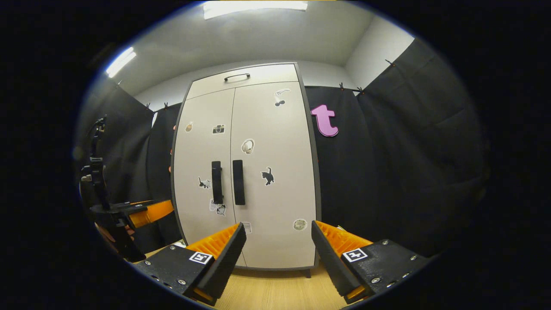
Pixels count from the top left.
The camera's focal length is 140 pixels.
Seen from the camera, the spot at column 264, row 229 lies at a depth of 371 mm.
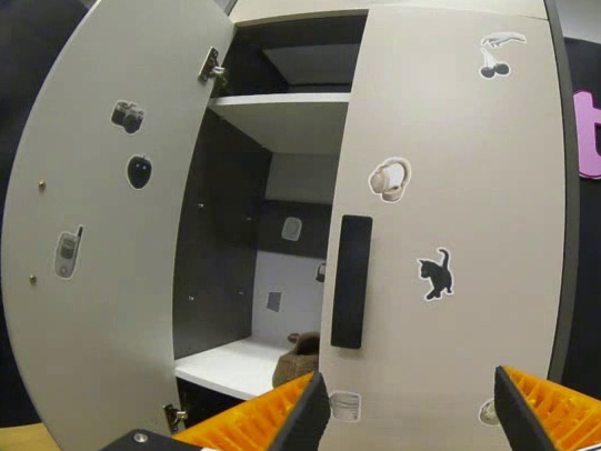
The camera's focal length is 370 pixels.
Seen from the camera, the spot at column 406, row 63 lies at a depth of 385 mm.
